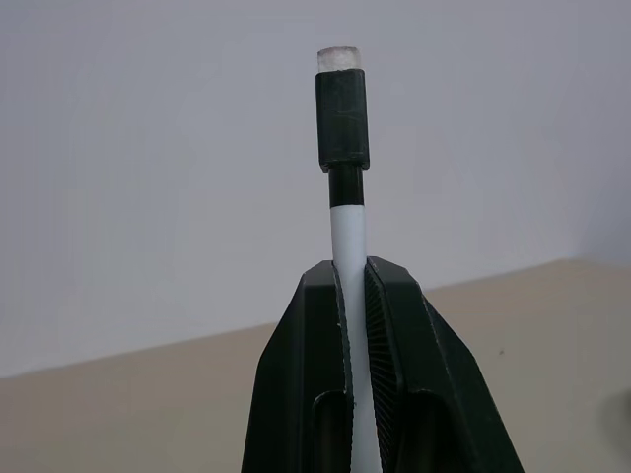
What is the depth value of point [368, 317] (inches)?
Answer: 3.4
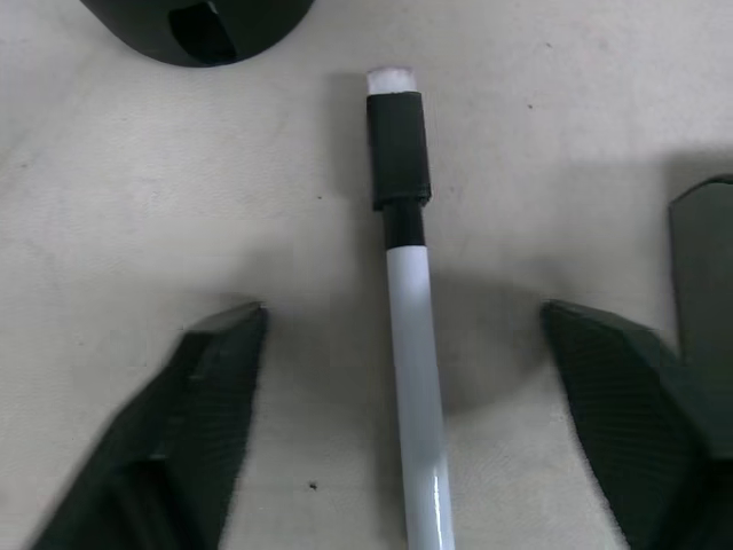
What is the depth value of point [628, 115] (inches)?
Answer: 4.3
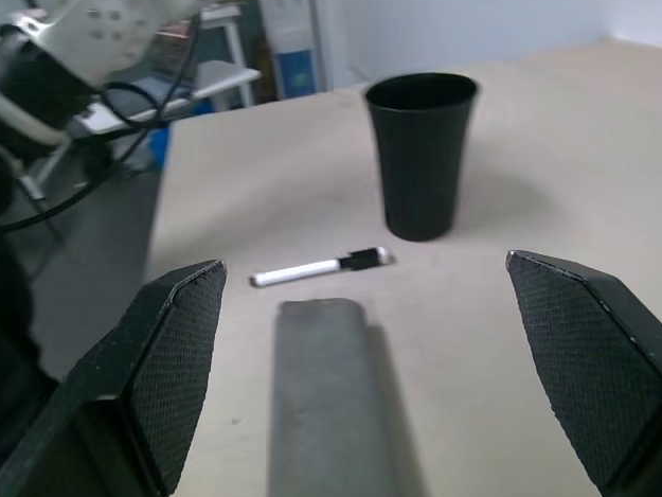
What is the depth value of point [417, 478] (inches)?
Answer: 7.9
